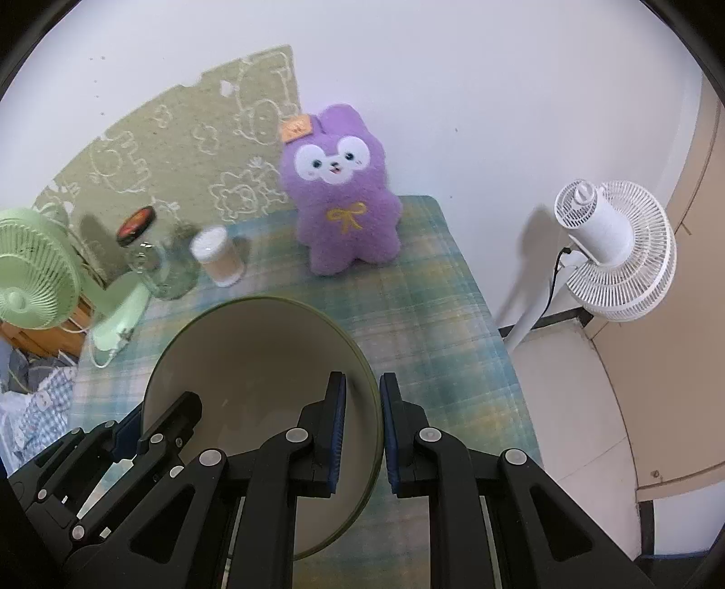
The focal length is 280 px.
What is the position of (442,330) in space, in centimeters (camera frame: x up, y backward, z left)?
(-2.2, -29.6, -8.9)

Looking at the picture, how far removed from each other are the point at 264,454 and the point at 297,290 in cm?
29.6

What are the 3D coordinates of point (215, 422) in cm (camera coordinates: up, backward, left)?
(-6.7, -14.1, 8.7)

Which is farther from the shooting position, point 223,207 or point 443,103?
point 223,207

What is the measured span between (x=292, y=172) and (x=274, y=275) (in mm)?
141

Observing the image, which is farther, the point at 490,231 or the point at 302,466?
the point at 490,231

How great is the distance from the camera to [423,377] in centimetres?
26.9

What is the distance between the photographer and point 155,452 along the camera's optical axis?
8.3 centimetres

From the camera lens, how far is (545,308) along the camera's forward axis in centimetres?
51.3

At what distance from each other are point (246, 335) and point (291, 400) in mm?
45

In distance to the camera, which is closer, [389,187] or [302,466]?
[302,466]

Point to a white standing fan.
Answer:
(612, 249)

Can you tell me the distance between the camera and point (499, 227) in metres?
0.54

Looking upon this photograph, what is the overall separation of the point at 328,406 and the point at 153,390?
4.06 inches

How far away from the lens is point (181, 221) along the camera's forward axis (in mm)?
404

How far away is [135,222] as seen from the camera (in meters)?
0.27

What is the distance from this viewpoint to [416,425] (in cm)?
8.5

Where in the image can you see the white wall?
(453, 68)

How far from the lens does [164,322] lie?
34.9cm
